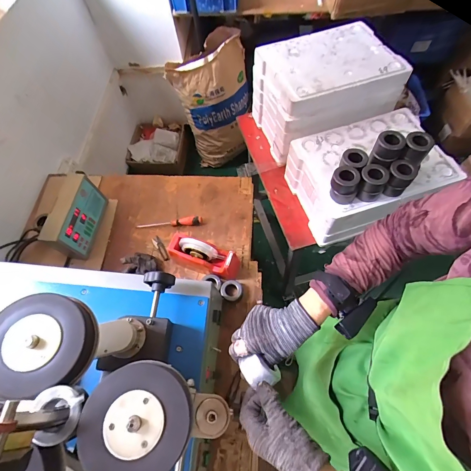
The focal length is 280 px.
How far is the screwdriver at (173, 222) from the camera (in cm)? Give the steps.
Edges: (138, 225), (202, 222)
Real span across the line of sight ≈ 21.5 cm
Span in pixels = √((202 − 138)² + (225 − 222)²) = 64 px
Depth = focal length × real span / span in pixels = 280 × 21.5 / 64 = 94.1 cm
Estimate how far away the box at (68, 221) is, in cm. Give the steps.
Edges: (91, 181), (58, 250)
Real span across the line of sight ≈ 24.3 cm
Span in pixels = √((91 − 58)² + (250 − 181)²) = 76 px
Depth = focal length × real span / span in pixels = 280 × 24.3 / 76 = 89.5 cm
